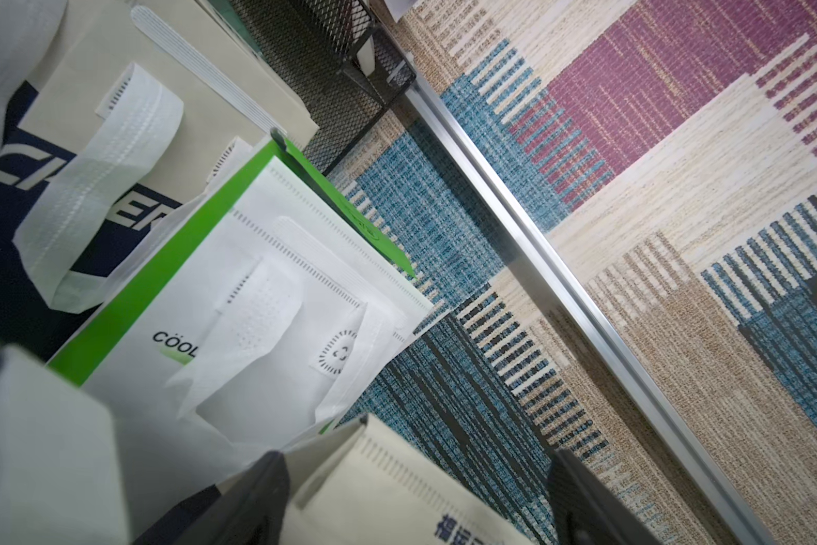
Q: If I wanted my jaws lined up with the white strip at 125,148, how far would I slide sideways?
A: Left: 0.138 metres.
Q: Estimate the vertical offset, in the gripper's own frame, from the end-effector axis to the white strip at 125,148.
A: Up: 0.066 metres.
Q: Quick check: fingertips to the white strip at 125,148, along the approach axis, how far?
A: About 0.107 metres.
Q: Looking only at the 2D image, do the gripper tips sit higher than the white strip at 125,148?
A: No.
